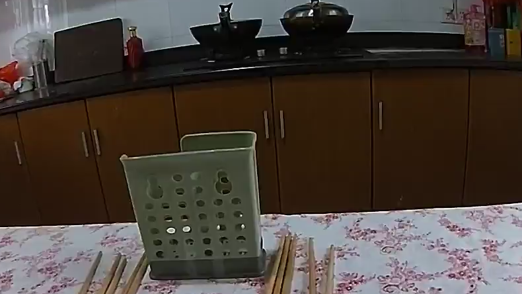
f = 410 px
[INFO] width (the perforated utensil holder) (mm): 129
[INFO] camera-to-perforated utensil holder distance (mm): 395
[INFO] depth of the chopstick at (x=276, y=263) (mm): 440
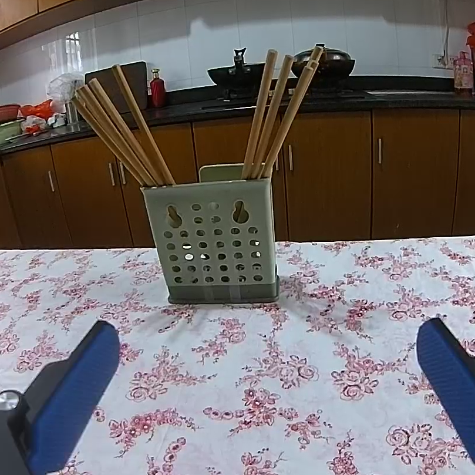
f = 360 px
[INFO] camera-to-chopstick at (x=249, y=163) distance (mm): 330
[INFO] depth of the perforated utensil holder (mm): 363
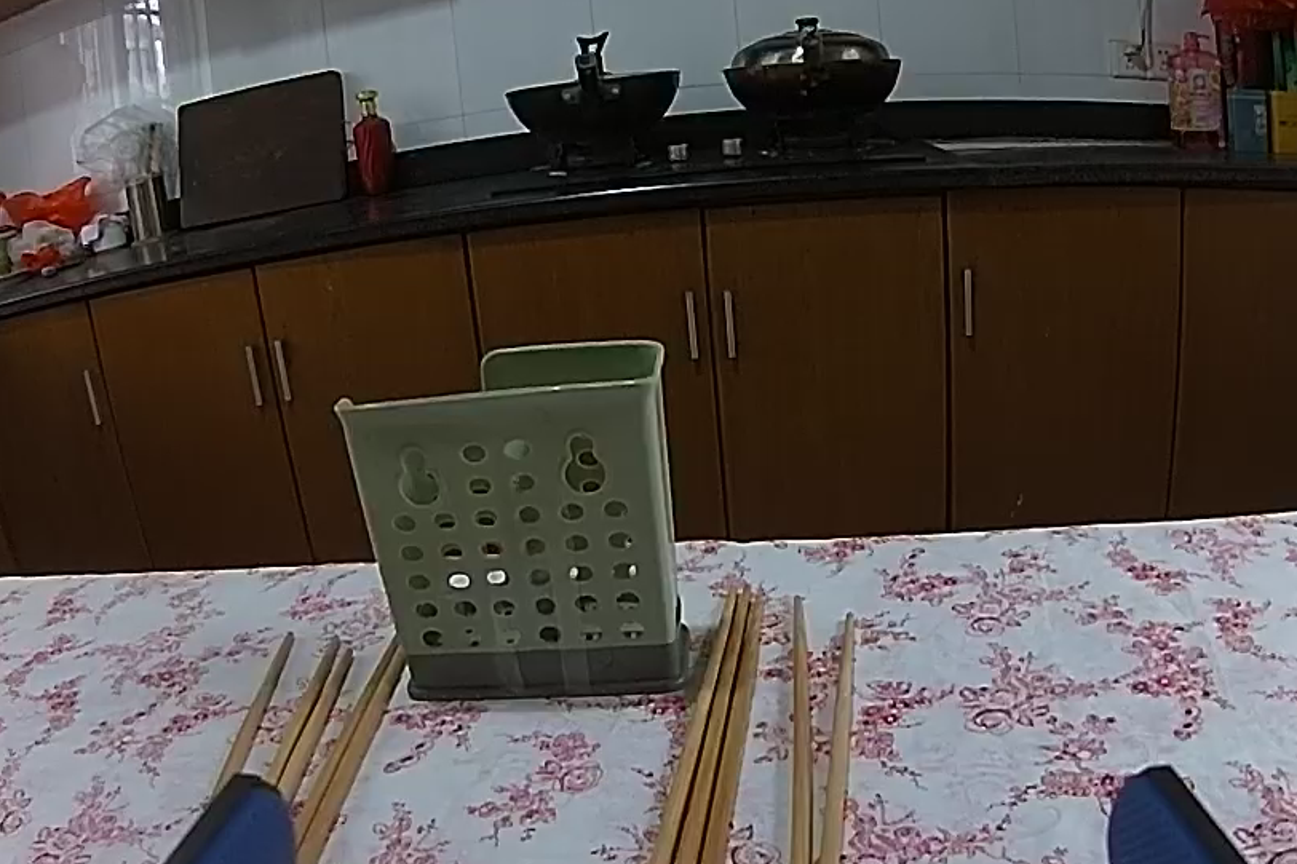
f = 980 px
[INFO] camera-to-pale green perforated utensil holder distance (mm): 393
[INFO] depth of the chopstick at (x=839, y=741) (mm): 378
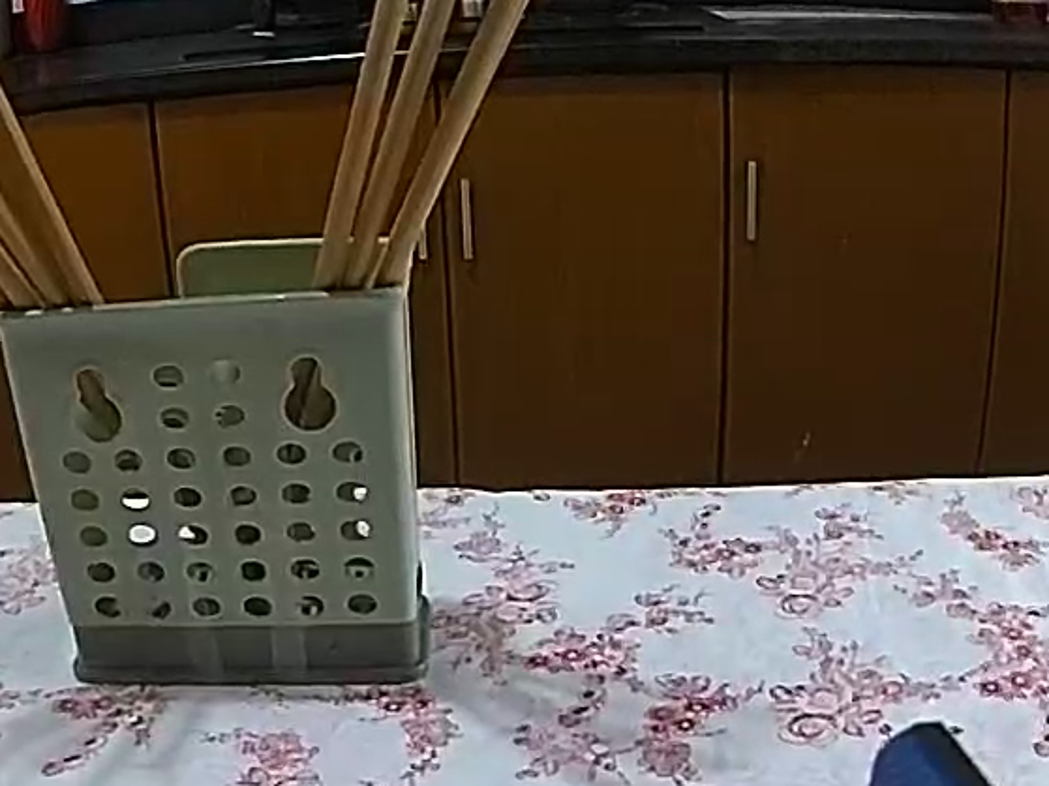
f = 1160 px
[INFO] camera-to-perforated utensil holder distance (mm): 364
